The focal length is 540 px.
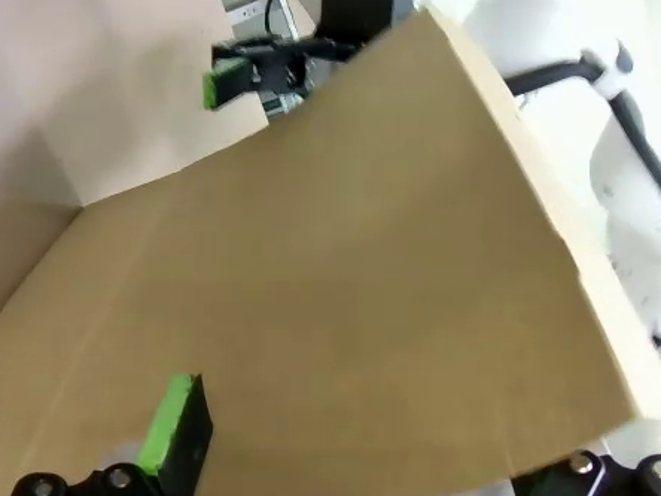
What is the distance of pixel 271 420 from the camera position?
0.133 metres

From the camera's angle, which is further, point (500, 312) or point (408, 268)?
point (408, 268)

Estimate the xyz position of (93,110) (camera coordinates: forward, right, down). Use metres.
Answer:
(0.372, -0.179, -0.102)

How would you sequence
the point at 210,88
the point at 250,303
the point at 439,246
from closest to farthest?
the point at 439,246
the point at 250,303
the point at 210,88

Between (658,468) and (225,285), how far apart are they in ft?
0.468

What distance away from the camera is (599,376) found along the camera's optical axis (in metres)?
0.097

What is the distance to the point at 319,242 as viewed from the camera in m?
0.175

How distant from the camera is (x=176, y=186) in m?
0.277

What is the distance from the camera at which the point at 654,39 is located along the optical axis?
262.1 centimetres

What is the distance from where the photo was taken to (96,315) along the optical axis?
0.205 m

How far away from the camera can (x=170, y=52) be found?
511 millimetres

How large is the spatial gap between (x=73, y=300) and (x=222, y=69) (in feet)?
0.510

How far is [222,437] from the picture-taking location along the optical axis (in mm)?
135

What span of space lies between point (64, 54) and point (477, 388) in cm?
36.6

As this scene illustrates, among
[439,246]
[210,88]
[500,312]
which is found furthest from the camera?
[210,88]

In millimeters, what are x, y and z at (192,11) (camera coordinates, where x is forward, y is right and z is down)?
(585, -164, -281)

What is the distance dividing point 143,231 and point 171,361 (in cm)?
10.5

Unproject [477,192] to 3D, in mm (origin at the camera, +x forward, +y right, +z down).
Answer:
(147, 41, -15)

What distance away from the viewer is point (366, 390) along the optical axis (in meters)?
0.126

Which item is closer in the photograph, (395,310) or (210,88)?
(395,310)

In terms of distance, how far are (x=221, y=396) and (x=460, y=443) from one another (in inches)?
2.72

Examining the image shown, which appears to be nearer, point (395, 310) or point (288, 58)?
point (395, 310)
